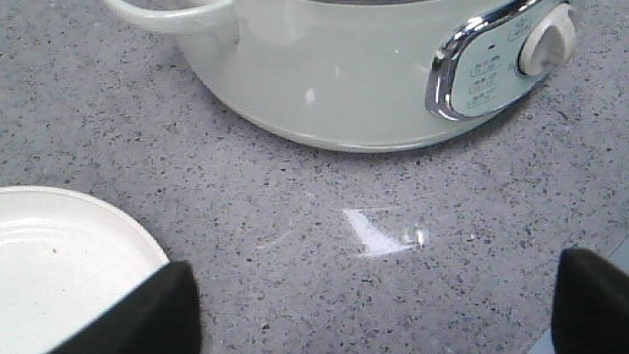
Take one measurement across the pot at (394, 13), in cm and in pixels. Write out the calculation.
Real span ≈ 21.6 cm
Edges: (116, 13), (579, 13)
Span in the image = 579 − 116 = 463 px
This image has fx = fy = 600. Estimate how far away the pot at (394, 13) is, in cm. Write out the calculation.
Distance from the camera = focal length × real span ÷ span in the image = 600 × 21.6 ÷ 463 = 28.0 cm
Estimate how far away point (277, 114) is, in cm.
32.0
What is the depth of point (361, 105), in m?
0.299
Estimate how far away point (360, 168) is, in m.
0.363
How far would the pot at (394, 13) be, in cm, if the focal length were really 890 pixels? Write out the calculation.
Distance from the camera = focal length × real span ÷ span in the image = 890 × 21.6 ÷ 463 = 41.5 cm
